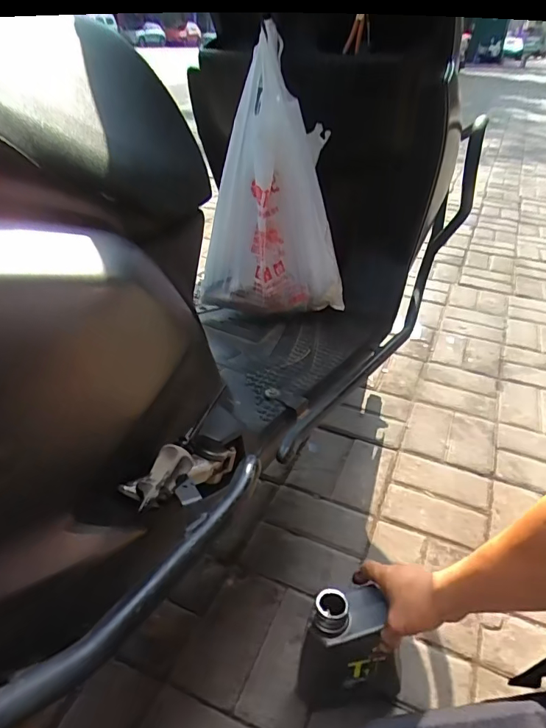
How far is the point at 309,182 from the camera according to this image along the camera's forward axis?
75.7cm

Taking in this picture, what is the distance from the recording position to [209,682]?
0.677m

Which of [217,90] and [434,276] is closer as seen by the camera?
[217,90]

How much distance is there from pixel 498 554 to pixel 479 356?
1165 millimetres

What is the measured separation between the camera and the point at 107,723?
2.074 ft

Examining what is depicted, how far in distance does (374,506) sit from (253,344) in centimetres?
42.6

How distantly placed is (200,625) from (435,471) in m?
0.594

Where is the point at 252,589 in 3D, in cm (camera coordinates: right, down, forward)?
(-3.4, 38.0, 80.3)

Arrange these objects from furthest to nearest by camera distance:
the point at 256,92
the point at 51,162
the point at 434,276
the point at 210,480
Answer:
the point at 434,276 → the point at 256,92 → the point at 210,480 → the point at 51,162

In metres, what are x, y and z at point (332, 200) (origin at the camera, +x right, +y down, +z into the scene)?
(0.113, -0.312, 0.908)

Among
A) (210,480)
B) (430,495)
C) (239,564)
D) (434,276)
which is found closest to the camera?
(210,480)

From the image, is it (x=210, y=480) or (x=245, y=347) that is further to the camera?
(x=245, y=347)

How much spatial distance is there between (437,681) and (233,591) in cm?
33.3

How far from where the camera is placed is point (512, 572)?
452 millimetres

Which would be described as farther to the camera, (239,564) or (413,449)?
(413,449)

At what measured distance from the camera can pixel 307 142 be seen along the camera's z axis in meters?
0.745

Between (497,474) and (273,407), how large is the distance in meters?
0.681

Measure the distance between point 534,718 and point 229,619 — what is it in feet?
1.615

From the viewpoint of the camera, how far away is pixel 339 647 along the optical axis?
57.9 centimetres

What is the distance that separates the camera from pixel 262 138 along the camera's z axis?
2.342 feet

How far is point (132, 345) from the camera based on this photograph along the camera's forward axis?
1.205 feet

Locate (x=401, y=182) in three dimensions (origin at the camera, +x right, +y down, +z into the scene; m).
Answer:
(0.242, -0.343, 0.897)

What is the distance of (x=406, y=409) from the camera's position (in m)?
1.244
